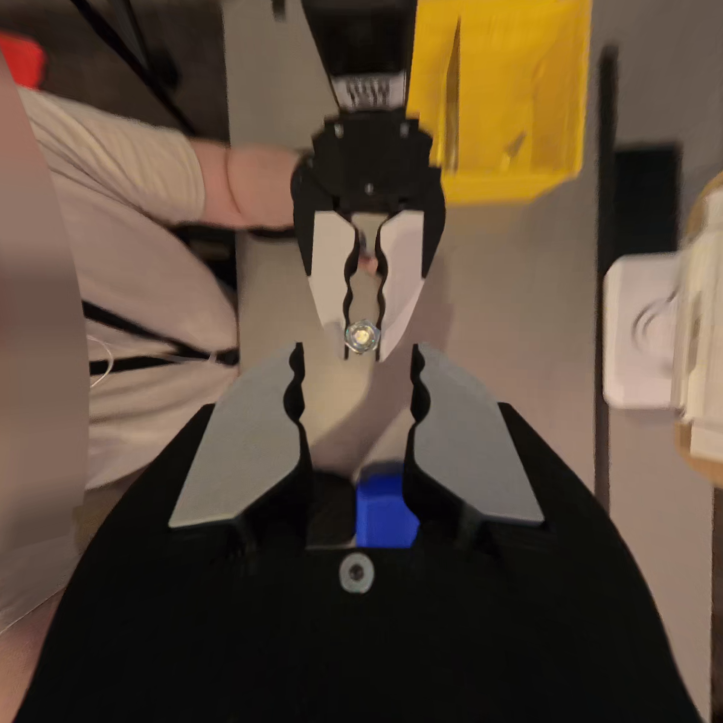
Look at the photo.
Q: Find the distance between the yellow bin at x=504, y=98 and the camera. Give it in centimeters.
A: 46.5 cm.
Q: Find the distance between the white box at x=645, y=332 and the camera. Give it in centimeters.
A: 46.5 cm.
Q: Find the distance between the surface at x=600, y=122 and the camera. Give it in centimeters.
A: 46.0 cm.
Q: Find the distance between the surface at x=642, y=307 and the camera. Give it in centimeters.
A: 46.9 cm.
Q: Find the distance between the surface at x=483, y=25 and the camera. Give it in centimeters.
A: 39.5 cm.
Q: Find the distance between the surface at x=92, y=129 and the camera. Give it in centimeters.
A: 30.2 cm.
